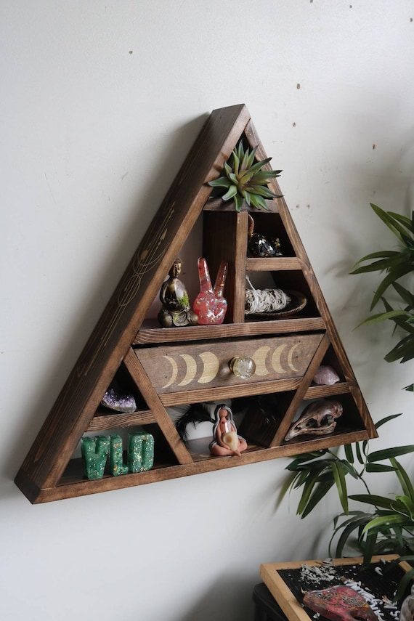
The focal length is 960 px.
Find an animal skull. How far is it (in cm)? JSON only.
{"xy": [316, 419], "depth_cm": 129.0}
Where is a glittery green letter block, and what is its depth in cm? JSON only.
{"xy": [94, 455], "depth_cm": 110.6}
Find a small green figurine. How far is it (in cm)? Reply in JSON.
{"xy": [176, 301], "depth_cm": 112.8}
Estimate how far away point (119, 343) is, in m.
1.091
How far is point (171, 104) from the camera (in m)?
1.173
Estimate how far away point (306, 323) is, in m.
1.234
